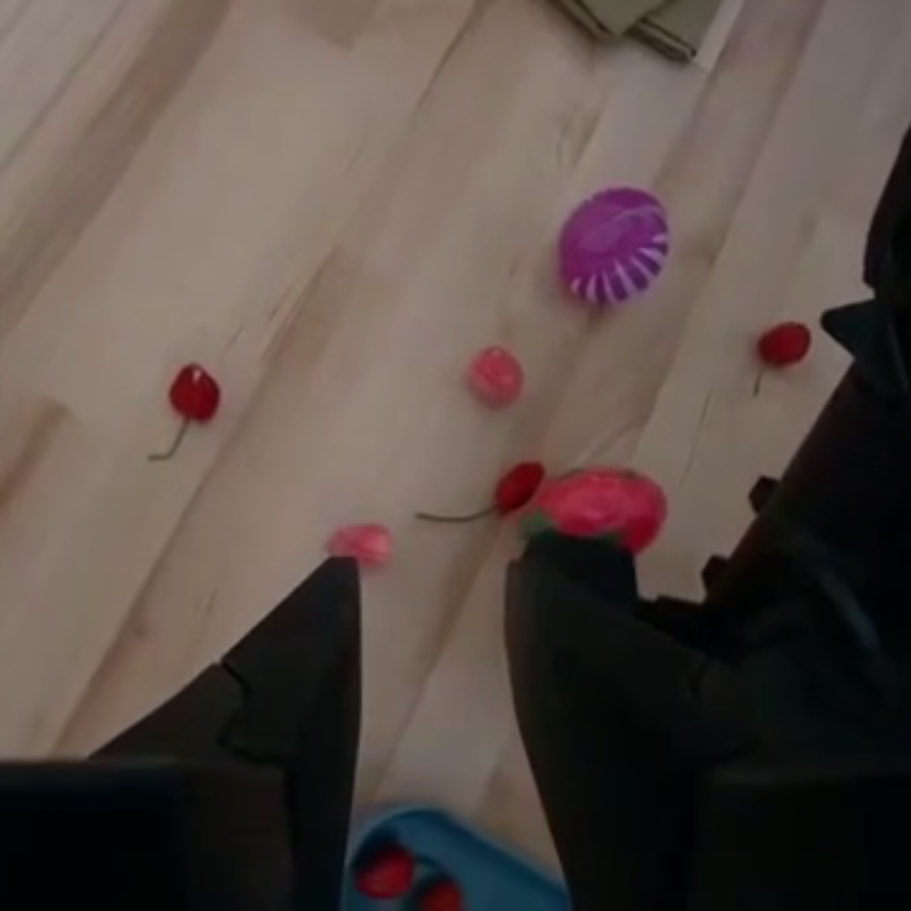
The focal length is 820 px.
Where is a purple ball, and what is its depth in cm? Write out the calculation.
Pixel: (613, 239)
Edge pixels: (613, 188), (613, 302)
Size in the image = 302 - 188 = 114 px
Physical size: about 5.6 cm
Depth = focal length * physical size / size in the image = 820 * 5.6 / 114 = 40.3 cm
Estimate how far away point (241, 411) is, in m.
0.399
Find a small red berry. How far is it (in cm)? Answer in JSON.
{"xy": [388, 864], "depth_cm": 35.1}
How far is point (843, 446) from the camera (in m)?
0.242
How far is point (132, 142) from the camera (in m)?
0.417
